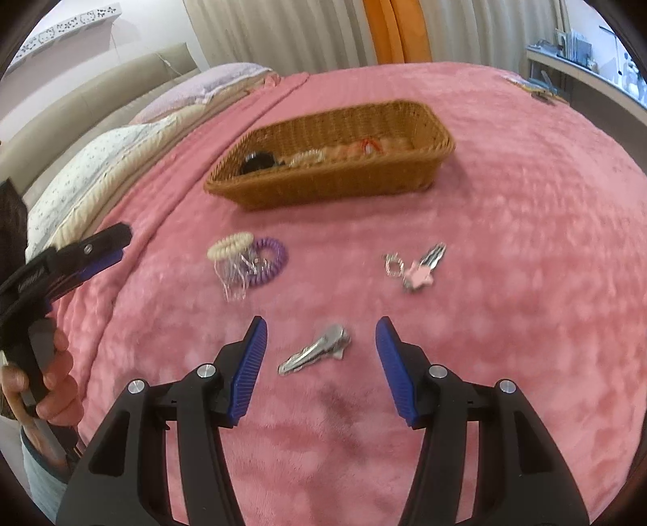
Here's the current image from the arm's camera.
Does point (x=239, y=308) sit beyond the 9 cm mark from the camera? Yes.
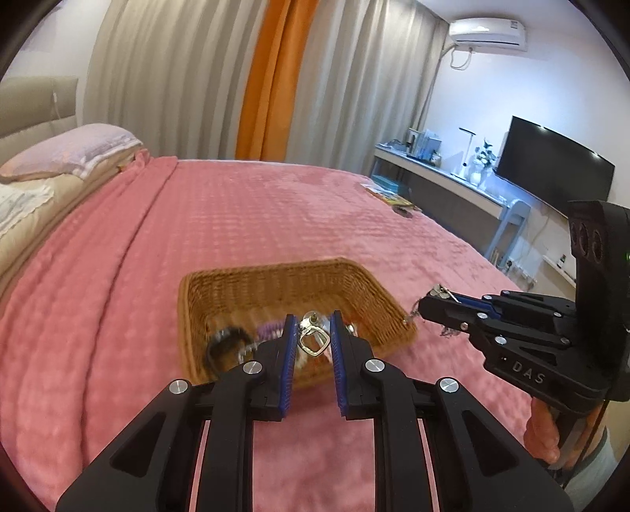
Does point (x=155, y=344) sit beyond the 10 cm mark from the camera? Yes.
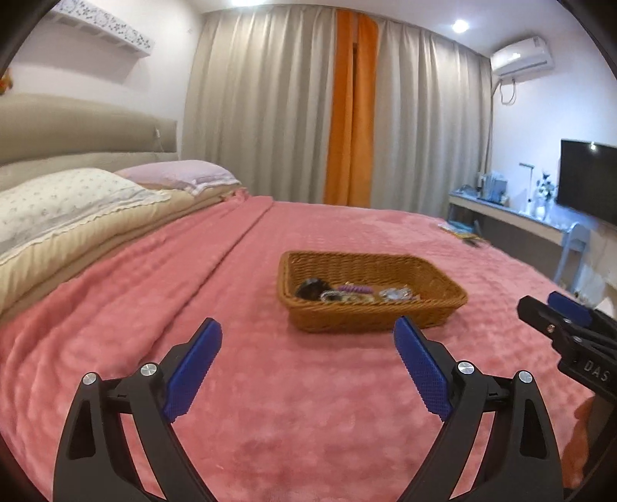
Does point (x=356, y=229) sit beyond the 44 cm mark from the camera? Yes.
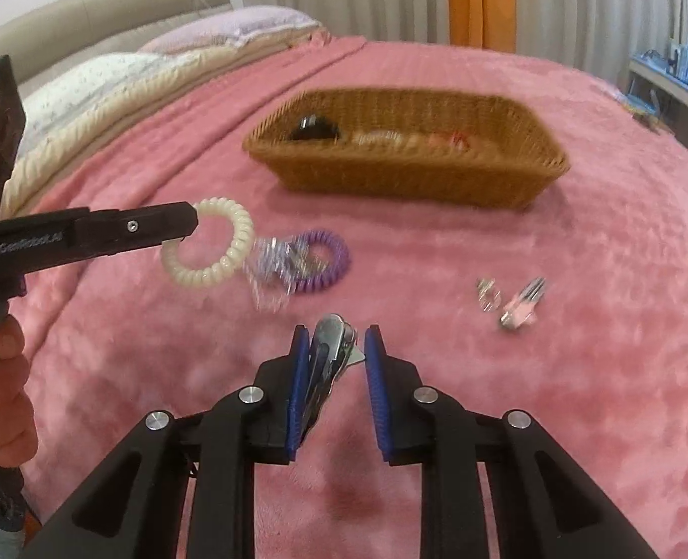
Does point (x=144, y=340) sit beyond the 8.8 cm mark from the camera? Yes.
